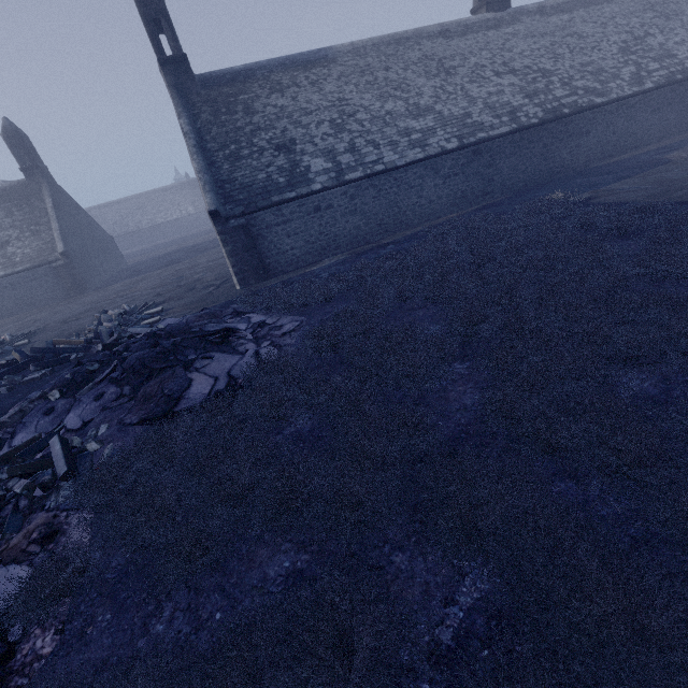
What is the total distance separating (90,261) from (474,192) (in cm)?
3097

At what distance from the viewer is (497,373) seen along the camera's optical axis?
17.1 feet

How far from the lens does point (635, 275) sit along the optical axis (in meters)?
6.81

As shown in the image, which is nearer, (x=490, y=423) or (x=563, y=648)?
(x=563, y=648)

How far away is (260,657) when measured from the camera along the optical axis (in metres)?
2.51

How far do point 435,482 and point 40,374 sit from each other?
12846mm

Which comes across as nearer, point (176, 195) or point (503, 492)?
point (503, 492)

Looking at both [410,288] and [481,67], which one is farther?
[481,67]

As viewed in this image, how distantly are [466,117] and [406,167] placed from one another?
438cm

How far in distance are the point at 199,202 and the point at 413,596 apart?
7812 cm

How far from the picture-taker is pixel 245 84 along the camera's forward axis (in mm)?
16906

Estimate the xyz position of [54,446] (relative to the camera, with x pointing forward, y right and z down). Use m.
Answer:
(6.15, -5.18, 1.83)

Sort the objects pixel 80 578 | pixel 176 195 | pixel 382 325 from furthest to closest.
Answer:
pixel 176 195
pixel 382 325
pixel 80 578

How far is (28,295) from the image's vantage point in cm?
2573

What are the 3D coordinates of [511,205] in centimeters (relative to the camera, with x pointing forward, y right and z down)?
(1548, 752, -621)

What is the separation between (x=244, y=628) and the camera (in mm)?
3008

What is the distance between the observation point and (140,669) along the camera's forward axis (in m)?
2.85

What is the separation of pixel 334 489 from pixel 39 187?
122 ft

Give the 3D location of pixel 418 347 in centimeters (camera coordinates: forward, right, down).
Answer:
(602, 131, 7)

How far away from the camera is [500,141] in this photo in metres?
16.7

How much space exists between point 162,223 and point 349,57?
6007cm

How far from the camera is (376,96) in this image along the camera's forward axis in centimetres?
1700

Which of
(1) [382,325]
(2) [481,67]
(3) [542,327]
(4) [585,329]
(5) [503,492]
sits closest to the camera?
(5) [503,492]
